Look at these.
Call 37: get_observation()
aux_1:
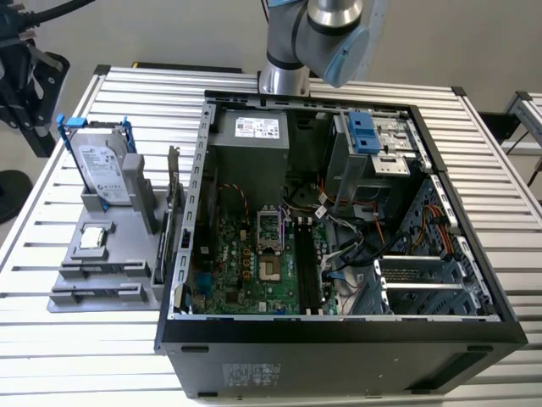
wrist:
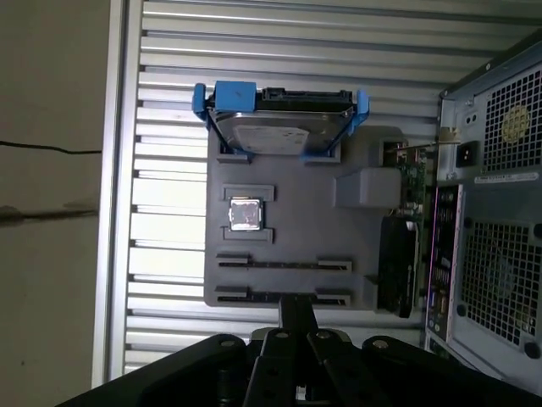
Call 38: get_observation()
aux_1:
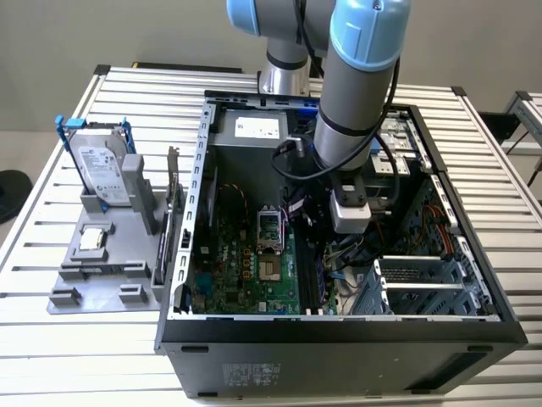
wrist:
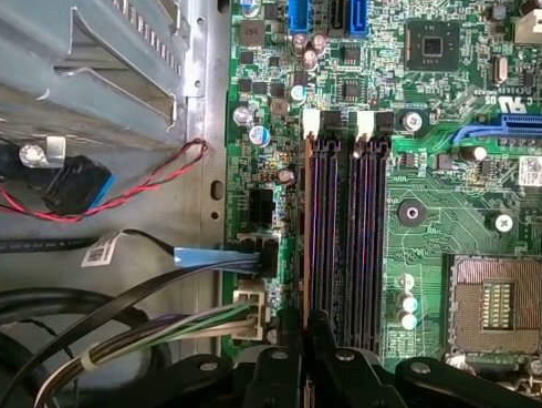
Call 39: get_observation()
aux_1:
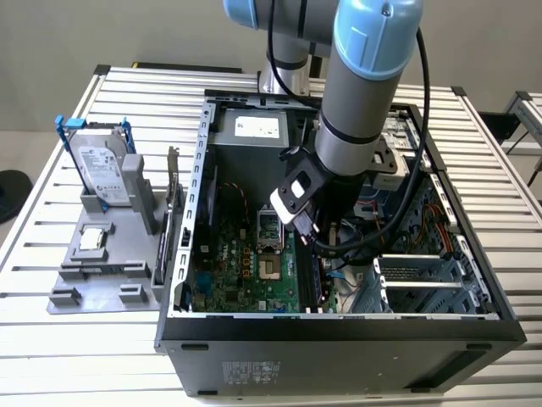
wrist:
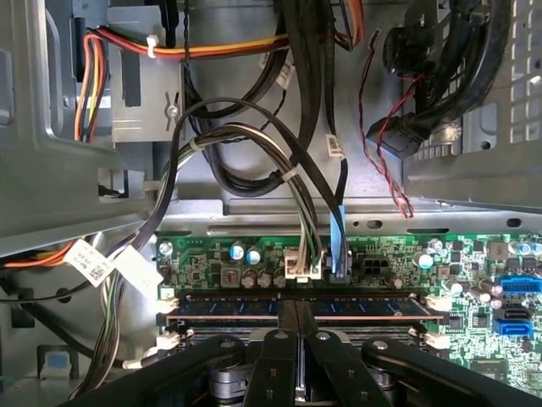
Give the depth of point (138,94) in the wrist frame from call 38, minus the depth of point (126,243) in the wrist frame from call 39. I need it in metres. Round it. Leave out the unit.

-0.04

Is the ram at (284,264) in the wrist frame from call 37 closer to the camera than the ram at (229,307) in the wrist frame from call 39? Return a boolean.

false

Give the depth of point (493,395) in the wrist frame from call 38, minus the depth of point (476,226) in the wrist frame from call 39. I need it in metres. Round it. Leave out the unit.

-0.11

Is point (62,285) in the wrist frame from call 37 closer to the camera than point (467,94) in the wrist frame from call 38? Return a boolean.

false

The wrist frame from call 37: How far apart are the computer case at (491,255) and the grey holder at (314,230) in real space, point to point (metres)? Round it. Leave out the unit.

0.17

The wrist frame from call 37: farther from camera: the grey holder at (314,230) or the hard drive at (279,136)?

grey holder

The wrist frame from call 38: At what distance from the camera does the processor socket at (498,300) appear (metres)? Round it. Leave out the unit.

0.19

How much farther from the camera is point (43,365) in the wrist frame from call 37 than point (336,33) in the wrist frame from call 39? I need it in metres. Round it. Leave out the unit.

1.04

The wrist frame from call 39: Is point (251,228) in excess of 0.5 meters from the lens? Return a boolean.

false

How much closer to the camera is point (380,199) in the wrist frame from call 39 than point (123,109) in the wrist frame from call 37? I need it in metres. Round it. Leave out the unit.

0.17

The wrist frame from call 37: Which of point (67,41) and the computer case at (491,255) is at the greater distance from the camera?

point (67,41)

